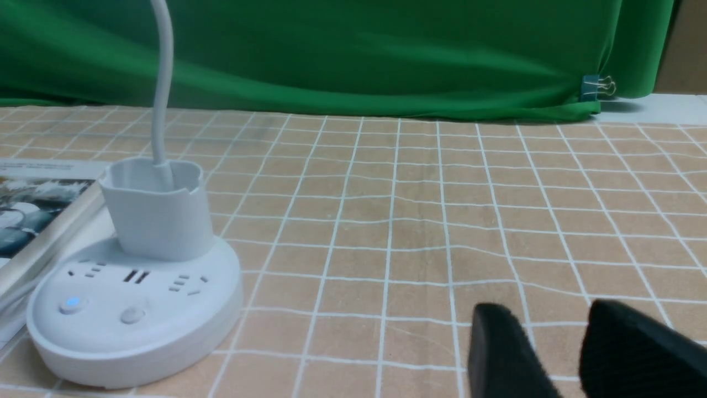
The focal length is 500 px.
does the spot at pixel column 281, row 78 sit closer to the lens than the spot at pixel column 395, row 211 does
Reply YES or NO. NO.
Length of the straight line joining the spot at pixel column 142, row 118 and the spot at pixel column 223, row 46? About 0.14 m.
Check which of the spot at pixel column 142, row 118 and the spot at pixel column 182, row 184 is farther from the camera. The spot at pixel column 142, row 118.
Report the depth value at the spot at pixel column 200, row 116. About 0.65 m.
the spot at pixel column 223, row 46 further than 0.26 m from cam
Reply YES or NO. YES.
How far into the scene is the spot at pixel column 25, row 334, counting from the camera? About 0.33 m.
Could you work out the distance between the spot at pixel column 395, row 211 and the spot at pixel column 200, row 116? About 0.33 m.
